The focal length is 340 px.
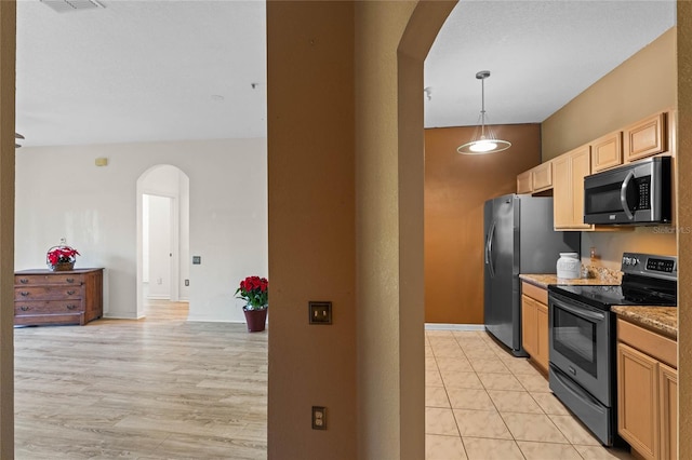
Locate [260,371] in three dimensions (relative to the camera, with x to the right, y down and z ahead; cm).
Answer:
(-86, 142, 342)

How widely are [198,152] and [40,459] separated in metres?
4.26

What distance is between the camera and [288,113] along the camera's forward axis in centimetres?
168

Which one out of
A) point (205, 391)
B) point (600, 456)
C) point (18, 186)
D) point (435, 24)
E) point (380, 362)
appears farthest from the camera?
point (18, 186)

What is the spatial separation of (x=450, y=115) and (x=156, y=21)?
3.25m

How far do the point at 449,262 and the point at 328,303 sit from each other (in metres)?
3.45

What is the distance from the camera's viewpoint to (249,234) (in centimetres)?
527

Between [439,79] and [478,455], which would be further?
[439,79]

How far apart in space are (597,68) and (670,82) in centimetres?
72

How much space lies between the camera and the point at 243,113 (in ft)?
13.9

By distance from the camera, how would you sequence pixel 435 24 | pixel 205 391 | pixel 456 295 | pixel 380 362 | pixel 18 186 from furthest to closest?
pixel 18 186
pixel 456 295
pixel 205 391
pixel 380 362
pixel 435 24

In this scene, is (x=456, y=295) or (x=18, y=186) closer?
(x=456, y=295)

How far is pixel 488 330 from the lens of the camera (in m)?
4.54

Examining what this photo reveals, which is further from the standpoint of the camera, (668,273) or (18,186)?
(18,186)

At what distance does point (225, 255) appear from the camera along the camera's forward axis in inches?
209

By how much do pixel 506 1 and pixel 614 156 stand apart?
151 cm

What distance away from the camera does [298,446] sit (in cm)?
166

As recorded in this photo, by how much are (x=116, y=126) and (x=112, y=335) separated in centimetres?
286

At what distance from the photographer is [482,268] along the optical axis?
15.3ft

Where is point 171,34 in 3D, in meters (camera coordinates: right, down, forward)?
(-1.29, -1.45, 2.53)

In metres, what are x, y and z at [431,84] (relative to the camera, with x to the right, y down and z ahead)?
(0.86, -1.45, 3.41)

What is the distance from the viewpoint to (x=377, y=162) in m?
1.36

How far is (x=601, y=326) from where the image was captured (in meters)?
2.21
